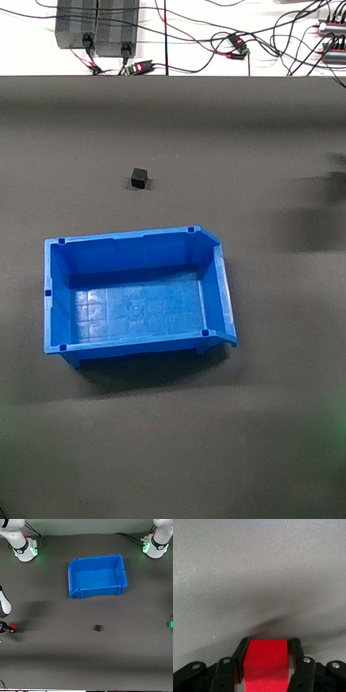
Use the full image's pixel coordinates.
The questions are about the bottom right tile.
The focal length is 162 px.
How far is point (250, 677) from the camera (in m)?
0.12
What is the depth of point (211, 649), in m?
0.15
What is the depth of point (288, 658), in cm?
12.6
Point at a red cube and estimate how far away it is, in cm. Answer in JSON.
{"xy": [266, 662], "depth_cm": 12.1}
